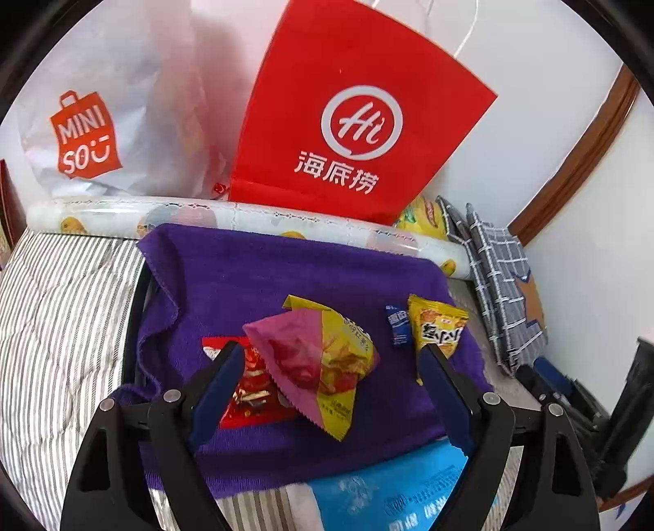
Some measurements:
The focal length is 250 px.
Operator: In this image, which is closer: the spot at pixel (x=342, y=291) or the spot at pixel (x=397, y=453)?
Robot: the spot at pixel (x=397, y=453)
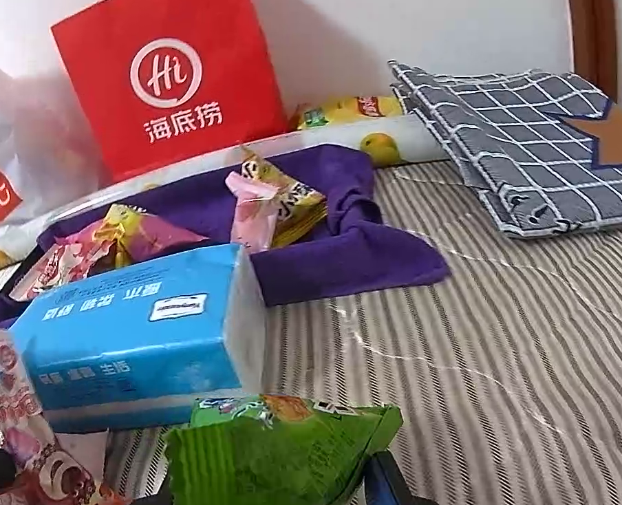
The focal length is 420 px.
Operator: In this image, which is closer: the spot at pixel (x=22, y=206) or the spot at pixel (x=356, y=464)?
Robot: the spot at pixel (x=356, y=464)
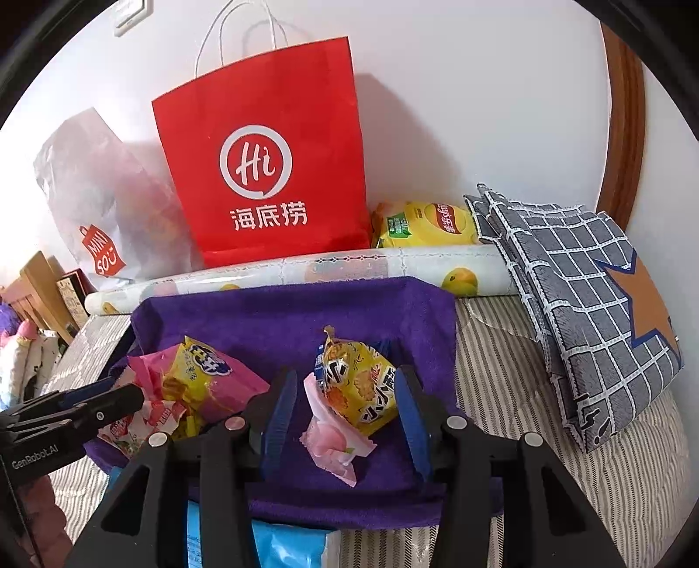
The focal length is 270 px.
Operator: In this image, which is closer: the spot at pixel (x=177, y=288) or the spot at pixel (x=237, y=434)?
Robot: the spot at pixel (x=237, y=434)
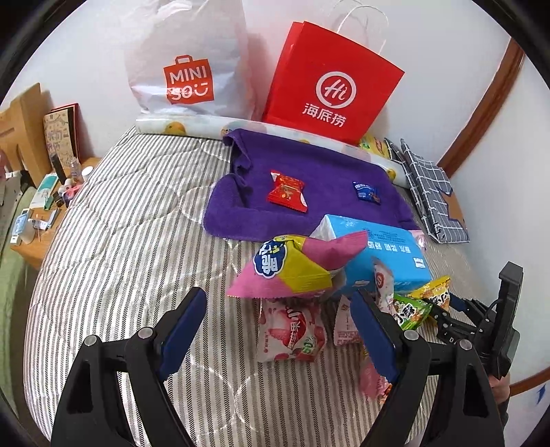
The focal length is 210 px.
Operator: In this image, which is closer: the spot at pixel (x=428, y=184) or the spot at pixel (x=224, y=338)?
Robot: the spot at pixel (x=224, y=338)
